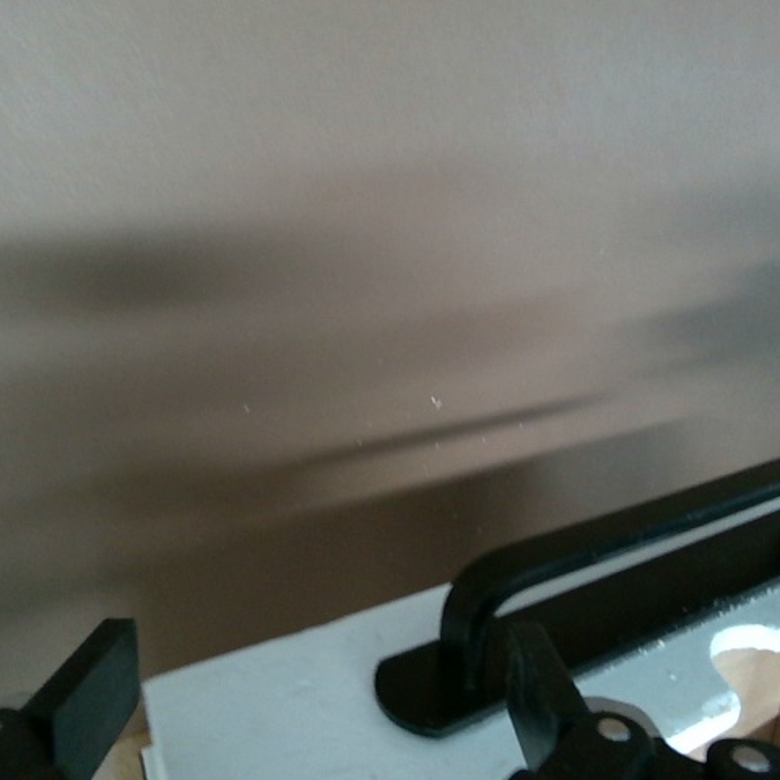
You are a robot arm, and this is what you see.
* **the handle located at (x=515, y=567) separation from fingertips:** 2 inches
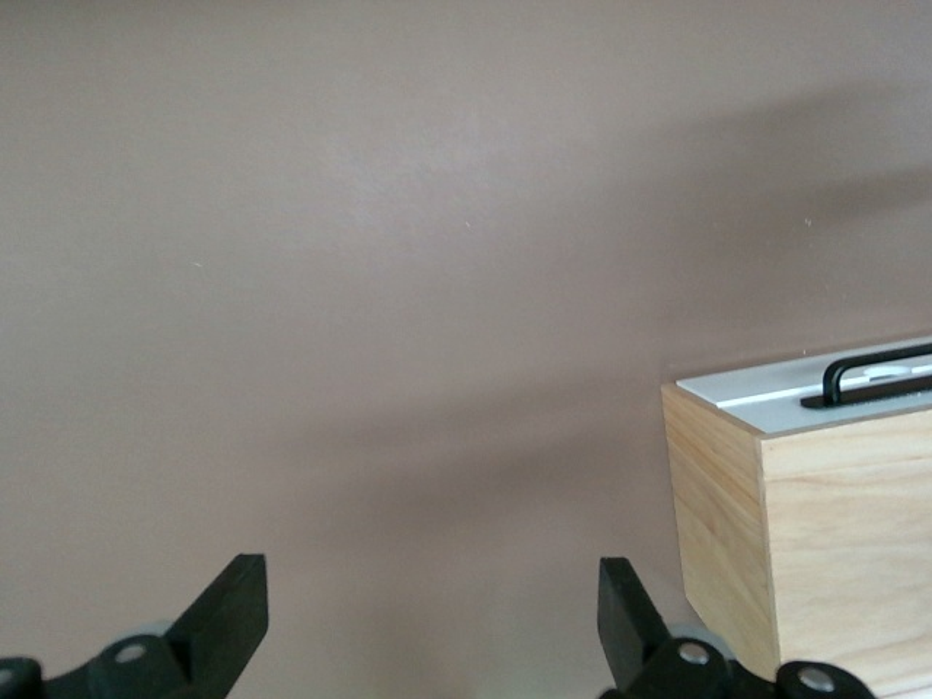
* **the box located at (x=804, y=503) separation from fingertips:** 14 inches
